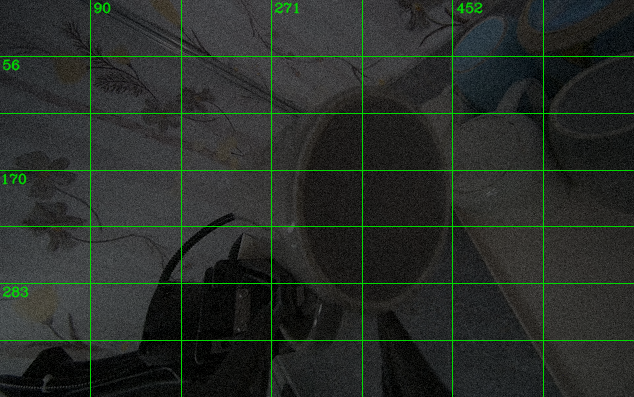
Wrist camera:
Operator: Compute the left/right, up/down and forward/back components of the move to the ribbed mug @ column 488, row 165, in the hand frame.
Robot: 14 cm to the right, 2 cm up, 12 cm forward
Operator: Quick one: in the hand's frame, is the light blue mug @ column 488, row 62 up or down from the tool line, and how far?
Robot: 10 cm up
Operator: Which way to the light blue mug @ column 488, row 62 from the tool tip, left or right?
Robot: right
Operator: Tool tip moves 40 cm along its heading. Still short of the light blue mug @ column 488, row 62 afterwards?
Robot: no
